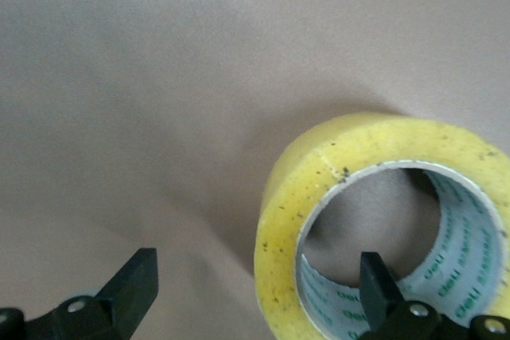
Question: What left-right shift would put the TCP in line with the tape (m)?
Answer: right by 0.090

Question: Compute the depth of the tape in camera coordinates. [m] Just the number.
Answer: 0.133

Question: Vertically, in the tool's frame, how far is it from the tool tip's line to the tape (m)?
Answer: up by 0.016

